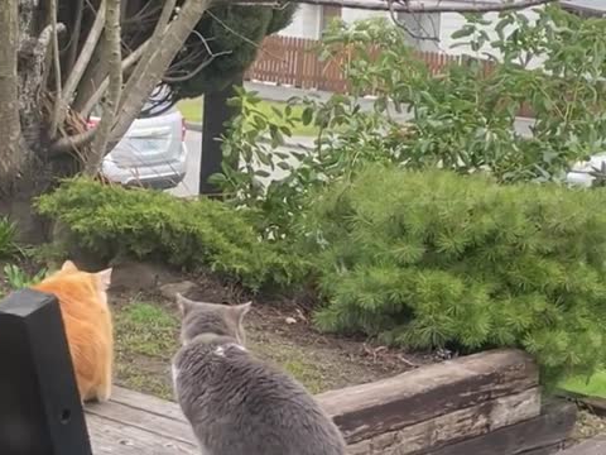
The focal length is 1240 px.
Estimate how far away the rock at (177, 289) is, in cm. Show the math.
Opposite edges: (160, 291), (196, 285)
True size ≈ 19.1 cm
Size in the image = √((196 − 160)² + (291 − 285)²) = 36 px
Depth = focal length × true size ÷ size in the image = 1240 × 19.1 ÷ 36 = 657.9 cm
